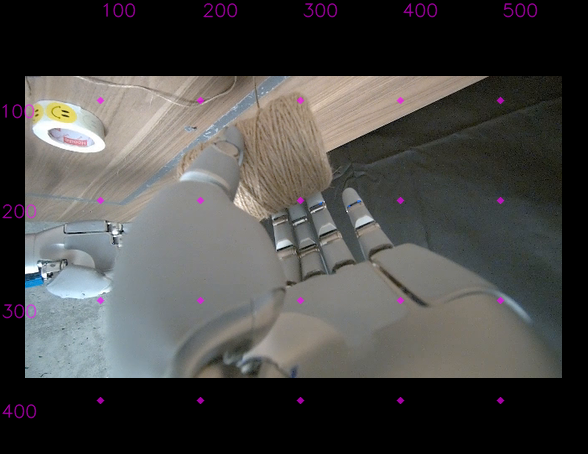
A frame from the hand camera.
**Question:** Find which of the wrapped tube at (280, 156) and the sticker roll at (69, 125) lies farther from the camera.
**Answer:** The sticker roll.

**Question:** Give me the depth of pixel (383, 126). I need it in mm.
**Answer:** 443 mm.

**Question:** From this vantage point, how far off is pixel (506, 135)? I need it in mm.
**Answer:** 339 mm.

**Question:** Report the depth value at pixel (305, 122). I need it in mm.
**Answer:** 113 mm.

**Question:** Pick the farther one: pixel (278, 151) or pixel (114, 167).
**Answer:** Pixel (114, 167).

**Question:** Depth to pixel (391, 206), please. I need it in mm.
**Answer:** 415 mm.

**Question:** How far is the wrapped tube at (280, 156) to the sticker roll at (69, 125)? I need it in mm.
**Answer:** 321 mm.

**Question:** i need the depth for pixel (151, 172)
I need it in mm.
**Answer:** 439 mm.

